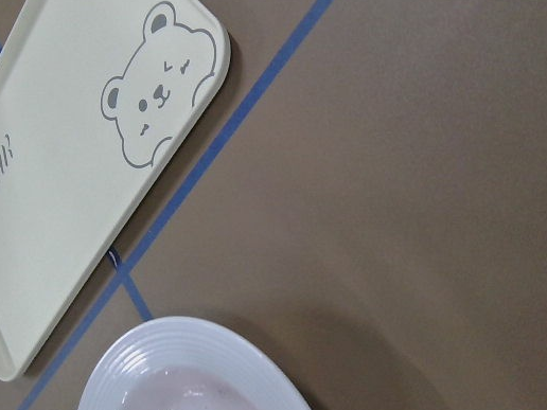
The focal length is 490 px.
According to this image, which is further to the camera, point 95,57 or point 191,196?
point 95,57

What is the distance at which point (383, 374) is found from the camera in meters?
0.250

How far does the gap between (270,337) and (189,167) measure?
13.1 cm

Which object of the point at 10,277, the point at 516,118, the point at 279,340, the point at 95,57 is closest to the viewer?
the point at 516,118

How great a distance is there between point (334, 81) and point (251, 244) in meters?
0.109

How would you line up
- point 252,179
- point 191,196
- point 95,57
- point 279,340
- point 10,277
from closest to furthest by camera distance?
point 279,340 → point 252,179 → point 191,196 → point 95,57 → point 10,277

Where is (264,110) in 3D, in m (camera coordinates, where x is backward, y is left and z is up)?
(-0.310, 0.006, 0.059)

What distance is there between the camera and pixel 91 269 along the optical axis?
0.381 metres

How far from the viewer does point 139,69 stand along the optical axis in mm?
382

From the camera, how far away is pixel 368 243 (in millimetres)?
262

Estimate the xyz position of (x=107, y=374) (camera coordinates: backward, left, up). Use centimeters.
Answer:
(-32.2, 11.1, -11.3)

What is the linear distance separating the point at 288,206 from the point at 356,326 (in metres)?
0.080

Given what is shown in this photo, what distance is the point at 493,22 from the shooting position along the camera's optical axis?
0.237m

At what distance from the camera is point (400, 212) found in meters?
0.254

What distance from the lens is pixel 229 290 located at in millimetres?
313

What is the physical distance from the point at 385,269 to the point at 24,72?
1.360ft

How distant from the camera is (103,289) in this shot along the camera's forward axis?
386 mm

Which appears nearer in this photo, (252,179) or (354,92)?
(354,92)

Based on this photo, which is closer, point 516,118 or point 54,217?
point 516,118

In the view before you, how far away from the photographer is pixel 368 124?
26.9cm

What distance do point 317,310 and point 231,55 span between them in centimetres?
17.7

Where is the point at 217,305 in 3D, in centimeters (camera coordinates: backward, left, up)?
(-31.7, 3.6, -6.6)

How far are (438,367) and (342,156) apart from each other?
12.0 centimetres
